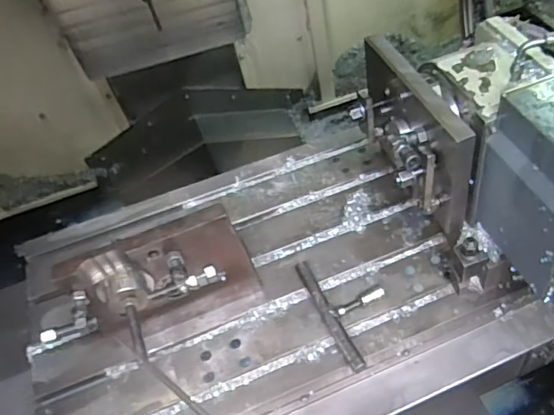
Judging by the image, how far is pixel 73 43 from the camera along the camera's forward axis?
1.41 meters

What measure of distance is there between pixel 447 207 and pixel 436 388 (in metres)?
0.31

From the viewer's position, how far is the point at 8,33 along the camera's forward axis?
141.8 centimetres

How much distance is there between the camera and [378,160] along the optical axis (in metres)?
1.06

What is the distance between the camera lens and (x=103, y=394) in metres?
0.83

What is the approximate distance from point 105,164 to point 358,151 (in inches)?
34.85

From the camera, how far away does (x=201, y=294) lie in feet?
2.87

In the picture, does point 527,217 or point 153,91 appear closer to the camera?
point 527,217

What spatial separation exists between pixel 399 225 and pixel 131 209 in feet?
1.80

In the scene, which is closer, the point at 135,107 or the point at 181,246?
the point at 181,246

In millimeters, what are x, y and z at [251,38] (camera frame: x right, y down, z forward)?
(-58, -476, 1581)

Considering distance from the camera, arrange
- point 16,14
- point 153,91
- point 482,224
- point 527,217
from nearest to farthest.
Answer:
point 527,217 → point 482,224 → point 16,14 → point 153,91

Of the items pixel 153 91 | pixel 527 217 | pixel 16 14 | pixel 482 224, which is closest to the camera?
pixel 527 217

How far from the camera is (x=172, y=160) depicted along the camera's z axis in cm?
168.7

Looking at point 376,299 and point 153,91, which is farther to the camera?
point 153,91

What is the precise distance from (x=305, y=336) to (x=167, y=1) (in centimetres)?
93.6

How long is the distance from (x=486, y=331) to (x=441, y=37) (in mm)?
1247

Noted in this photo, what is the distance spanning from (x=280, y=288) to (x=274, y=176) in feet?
0.86

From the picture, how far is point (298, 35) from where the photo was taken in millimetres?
1605

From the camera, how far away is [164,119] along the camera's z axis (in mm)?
1626

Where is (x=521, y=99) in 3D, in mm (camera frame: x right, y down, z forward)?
(313, -138, 629)

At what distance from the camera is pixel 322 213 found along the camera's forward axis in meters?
1.01

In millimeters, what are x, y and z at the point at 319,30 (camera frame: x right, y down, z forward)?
(139, -520, 1600)
